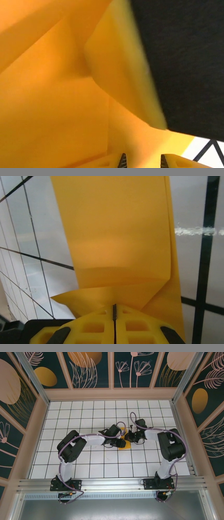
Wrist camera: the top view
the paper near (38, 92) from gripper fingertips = 5.5 centimeters
